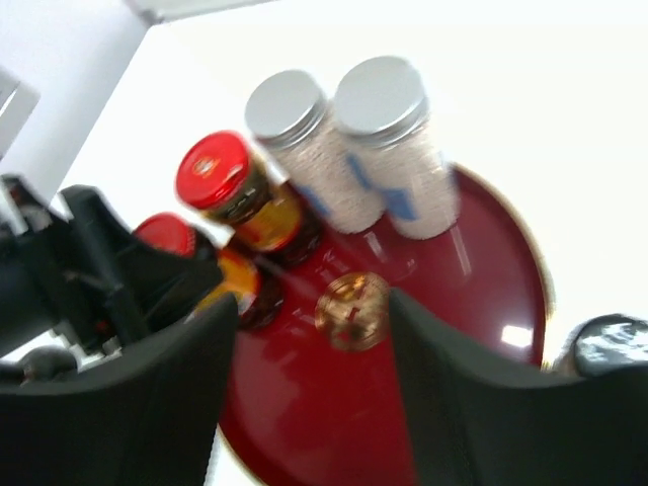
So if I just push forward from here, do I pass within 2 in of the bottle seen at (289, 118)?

yes

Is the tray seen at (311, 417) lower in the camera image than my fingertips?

yes

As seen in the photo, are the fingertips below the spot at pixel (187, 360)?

no

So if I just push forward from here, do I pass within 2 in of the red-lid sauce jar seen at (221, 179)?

no

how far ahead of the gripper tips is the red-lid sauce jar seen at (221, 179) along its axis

13.2 cm

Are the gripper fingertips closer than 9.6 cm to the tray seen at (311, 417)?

no

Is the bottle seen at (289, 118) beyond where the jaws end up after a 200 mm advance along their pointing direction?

no

